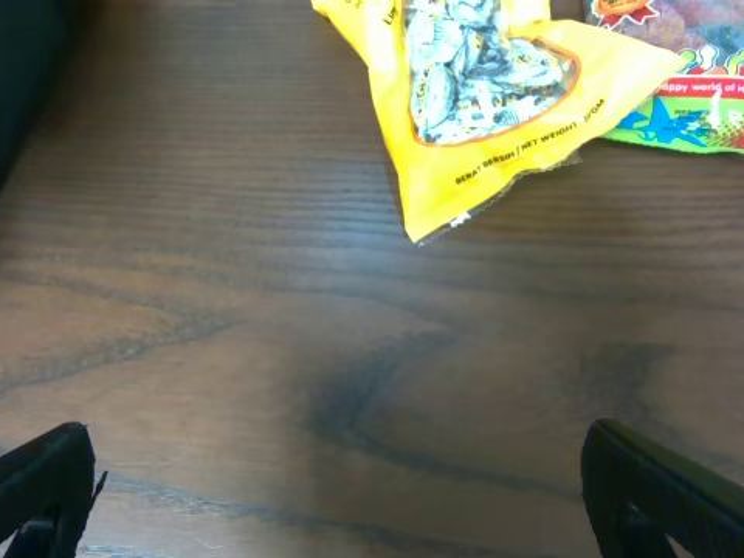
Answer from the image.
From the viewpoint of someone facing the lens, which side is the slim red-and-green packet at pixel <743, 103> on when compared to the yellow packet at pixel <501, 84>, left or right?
left

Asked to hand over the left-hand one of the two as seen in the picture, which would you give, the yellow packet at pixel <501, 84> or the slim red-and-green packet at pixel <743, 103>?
the yellow packet

